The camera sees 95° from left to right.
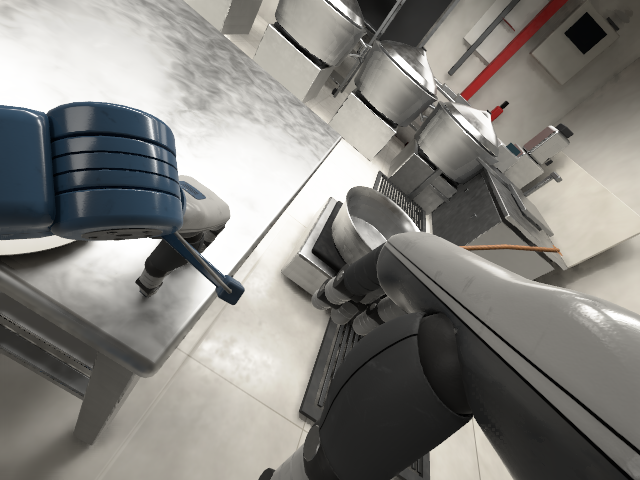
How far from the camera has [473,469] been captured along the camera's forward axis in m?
1.729

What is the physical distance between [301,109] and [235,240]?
807mm

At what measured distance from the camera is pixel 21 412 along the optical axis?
34.06 inches

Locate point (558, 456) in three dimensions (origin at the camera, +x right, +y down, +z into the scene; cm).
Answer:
(4.8, 4.4, 5.9)

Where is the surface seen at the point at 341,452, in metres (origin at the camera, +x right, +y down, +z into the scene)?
(0.008, 0.077, 0.105)

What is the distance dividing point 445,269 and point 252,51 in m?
4.379

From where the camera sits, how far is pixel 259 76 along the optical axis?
1.140 m

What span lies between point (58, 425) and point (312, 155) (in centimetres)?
116.0

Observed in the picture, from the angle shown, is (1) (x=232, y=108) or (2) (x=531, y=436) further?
(1) (x=232, y=108)

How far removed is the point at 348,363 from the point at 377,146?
12.363 feet

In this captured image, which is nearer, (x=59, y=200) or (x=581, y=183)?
(x=59, y=200)

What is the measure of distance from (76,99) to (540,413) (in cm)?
78.8

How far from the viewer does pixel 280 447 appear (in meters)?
1.207

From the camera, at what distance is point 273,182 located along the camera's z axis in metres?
0.778

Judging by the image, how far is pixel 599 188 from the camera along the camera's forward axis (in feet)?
9.045

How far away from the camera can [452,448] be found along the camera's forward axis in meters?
1.731

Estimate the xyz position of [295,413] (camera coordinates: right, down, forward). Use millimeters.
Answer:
(-111, 788, 1324)

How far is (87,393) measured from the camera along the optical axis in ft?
1.948

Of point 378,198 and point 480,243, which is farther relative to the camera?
point 480,243

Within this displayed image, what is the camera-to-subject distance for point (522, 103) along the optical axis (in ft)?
14.677

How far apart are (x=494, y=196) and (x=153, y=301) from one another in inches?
129.40

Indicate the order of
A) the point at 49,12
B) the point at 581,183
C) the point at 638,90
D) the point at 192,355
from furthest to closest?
the point at 638,90 > the point at 581,183 > the point at 192,355 > the point at 49,12

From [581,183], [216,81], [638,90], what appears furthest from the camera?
[638,90]
